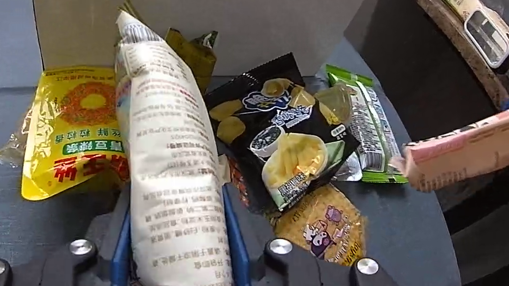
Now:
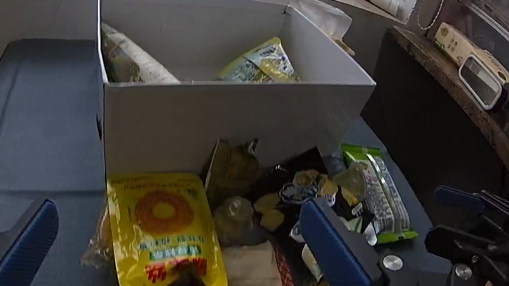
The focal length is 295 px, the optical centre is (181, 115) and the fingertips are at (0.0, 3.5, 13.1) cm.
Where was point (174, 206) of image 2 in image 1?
[107, 98]
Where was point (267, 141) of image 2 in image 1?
[232, 41]
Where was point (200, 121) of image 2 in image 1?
out of view
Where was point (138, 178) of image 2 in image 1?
[75, 70]
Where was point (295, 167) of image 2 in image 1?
[267, 77]
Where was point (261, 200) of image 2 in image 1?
[220, 106]
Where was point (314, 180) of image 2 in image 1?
[286, 90]
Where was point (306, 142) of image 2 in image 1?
[280, 48]
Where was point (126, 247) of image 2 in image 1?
[41, 140]
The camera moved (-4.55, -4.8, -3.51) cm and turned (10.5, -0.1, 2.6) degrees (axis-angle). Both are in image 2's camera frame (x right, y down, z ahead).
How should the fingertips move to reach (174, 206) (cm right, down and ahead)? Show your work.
Match in image 1: (107, 98)
Lens distortion: small
Without the rotation = (107, 98) rotated by (-10.5, 0.1, -2.6) degrees = (108, 156)
Shift in x = 108 − 174 = -66 px
Pixels from centre = 108 − 181 = -73 px
Depth = (focal length × move right − pixels from centre × move ahead) ÷ shift = (295 × (-4.55) − (-73) × (-3.51)) ÷ (-66) = (-1342.25 − 256.23) ÷ (-66) = -1598.48 ÷ (-66) = 24.2 cm
Right of the camera ≈ -0.6 cm
Down from the camera ≈ 7.7 cm
Offset = (right, down, depth) − fingertips = (-0.6, 7.7, 24.2) − (0.0, 3.5, 13.1) = (-0.6, 4.2, 11.1) cm
Between the fingers? no
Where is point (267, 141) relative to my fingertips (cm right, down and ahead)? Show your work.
Match in image 1: (232, 41)
Lens distortion: too large to triangulate
Depth by eye ≈ 28.5 cm
Right of the camera ≈ 8.6 cm
Down from the camera ≈ 2.6 cm
Offset = (right, down, depth) − fingertips = (8.6, 2.6, 28.5) − (0.0, 3.5, 13.1) = (8.6, -0.9, 15.4) cm
Between the fingers? no
